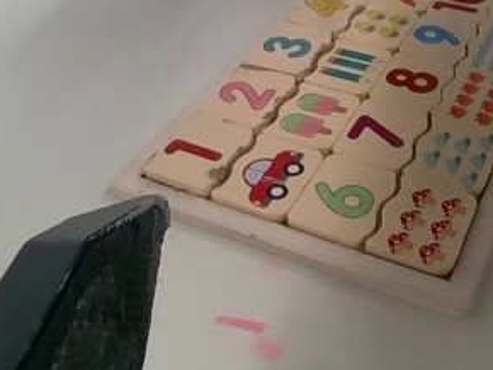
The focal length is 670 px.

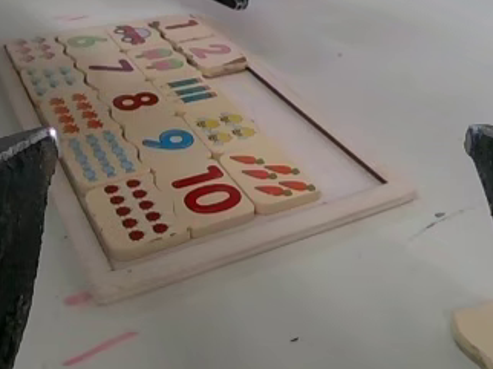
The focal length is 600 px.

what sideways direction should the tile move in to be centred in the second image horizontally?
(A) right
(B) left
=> A
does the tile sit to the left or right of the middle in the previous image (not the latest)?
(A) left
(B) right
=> B
